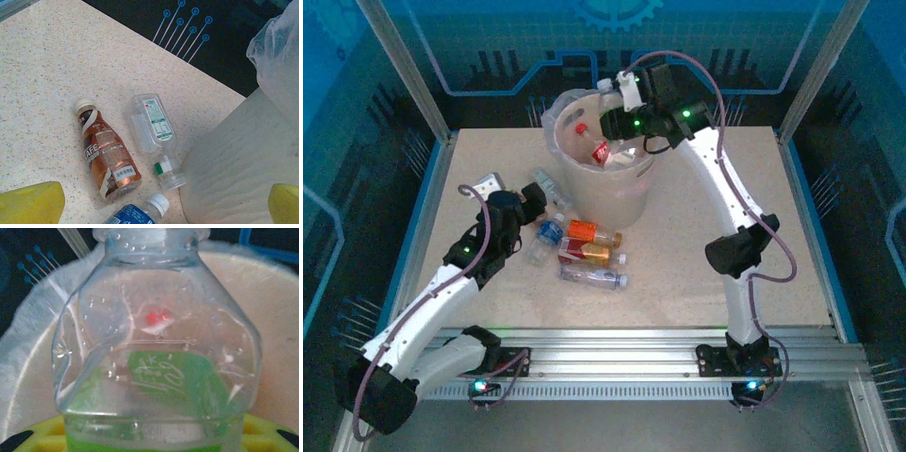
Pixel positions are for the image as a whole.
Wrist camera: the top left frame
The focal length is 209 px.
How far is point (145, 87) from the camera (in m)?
0.45
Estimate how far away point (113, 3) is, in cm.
50.7
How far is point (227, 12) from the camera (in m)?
0.46
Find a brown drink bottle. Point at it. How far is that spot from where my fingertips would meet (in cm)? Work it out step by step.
Where the fingertips would meet: pixel (165, 193), depth ≈ 9.3 cm
Brown drink bottle: pixel (106, 155), depth ≈ 27.8 cm
Ahead = object depth - fingertip depth = 27.8 - 9.3 = 18.5 cm
Right of the fingertips ≈ -7.6 cm
Down from the fingertips ≈ 1.7 cm
Distance = √(ahead² + right² + down²) = √(18.5² + (-7.6)² + 1.7²) = 20.1 cm
